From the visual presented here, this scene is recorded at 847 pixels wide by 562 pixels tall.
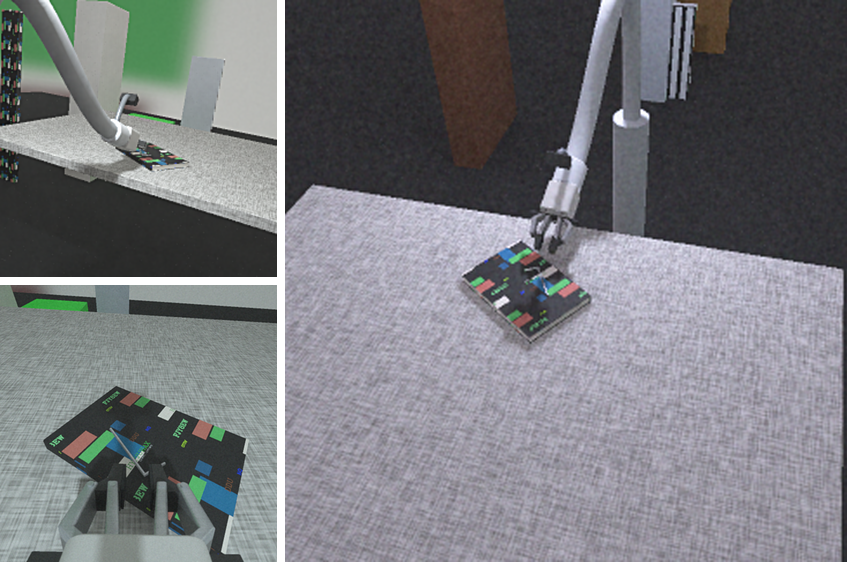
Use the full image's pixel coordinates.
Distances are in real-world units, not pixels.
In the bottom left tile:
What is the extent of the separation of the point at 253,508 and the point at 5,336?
2.077 ft

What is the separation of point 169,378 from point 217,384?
0.096 meters

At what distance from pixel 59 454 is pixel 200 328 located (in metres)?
0.631

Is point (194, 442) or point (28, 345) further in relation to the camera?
point (28, 345)

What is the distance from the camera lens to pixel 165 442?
223 millimetres

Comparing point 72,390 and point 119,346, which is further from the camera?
point 119,346

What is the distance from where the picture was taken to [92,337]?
500 mm

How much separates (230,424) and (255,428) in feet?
0.122

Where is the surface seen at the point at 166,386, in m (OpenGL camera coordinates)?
(0.053, 0.070, -0.343)

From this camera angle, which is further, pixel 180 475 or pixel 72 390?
pixel 72 390

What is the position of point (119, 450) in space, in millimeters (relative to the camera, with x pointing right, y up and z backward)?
(-22, -31, -209)

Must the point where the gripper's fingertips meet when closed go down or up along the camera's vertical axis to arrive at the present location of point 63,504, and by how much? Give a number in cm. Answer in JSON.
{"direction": "down", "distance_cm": 3.9}

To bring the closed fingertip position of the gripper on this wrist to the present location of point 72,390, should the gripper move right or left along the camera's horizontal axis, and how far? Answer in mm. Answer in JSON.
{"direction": "left", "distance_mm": 115}

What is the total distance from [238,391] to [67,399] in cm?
31.7

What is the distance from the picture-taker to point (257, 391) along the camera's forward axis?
35.0 centimetres

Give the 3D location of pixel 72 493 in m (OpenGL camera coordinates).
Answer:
(-0.068, -0.073, -0.186)

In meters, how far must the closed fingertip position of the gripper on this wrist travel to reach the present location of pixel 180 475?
0.061

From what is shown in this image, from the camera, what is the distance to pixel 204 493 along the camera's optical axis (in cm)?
17.8

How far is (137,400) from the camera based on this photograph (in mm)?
280

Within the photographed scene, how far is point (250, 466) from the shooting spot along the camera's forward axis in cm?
22.4

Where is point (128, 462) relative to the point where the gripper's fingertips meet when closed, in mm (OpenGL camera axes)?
(-10, -1, -46)

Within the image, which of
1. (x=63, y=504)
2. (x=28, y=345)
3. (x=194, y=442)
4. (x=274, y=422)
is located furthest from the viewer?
(x=28, y=345)

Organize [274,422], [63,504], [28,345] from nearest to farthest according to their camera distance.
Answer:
1. [63,504]
2. [274,422]
3. [28,345]

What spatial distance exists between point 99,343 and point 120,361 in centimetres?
11.7

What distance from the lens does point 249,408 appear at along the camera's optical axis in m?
0.309

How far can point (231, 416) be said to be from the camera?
0.954 feet

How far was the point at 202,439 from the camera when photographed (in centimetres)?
22.9
